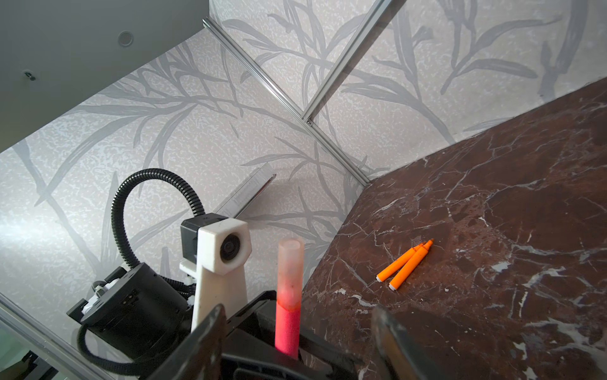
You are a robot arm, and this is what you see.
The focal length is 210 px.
<question>To reach where the orange pen at column 401, row 276 sits, must the red-pink marker pen at column 289, row 246 move closer to the camera or farther from the camera?</question>
<answer>Farther.</answer>
<question>Toward the red-pink marker pen at column 289, row 246: must the orange pen at column 401, row 276 shift left or right in the frame?</question>
<answer>Left.</answer>
<question>I need the gripper to get closer to the red-pink marker pen at column 289, row 246. In the image, should it go down or up?</question>
<answer>Up.</answer>
